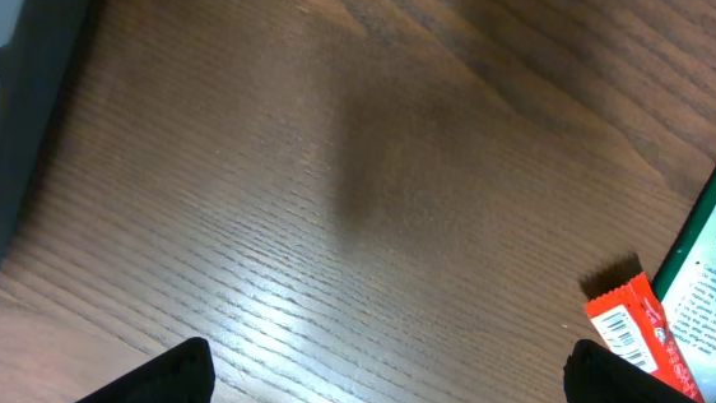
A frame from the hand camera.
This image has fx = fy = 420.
Input: I need to line up with the red packet at (x=626, y=311). How far sideways?
(a) 11.0 centimetres to the left
(b) 11.0 centimetres to the right
Output: (b) 11.0 centimetres to the right
Input: If the gripper moves 3.5 centimetres in the direction it points, is it still short of the red packet at (x=626, y=311), or not?
(a) Yes
(b) No
Output: (a) Yes
